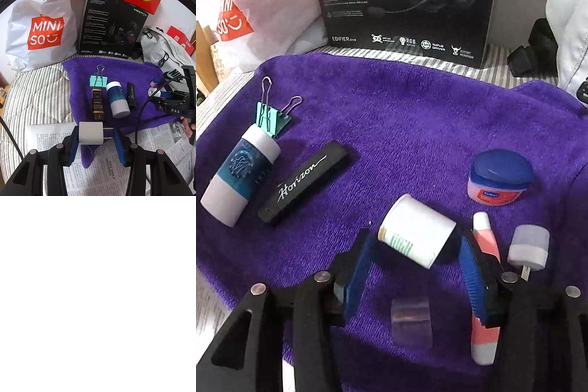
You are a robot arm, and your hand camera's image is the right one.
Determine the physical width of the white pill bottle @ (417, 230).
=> 32 mm
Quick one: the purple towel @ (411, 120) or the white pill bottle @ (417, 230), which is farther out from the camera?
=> The purple towel
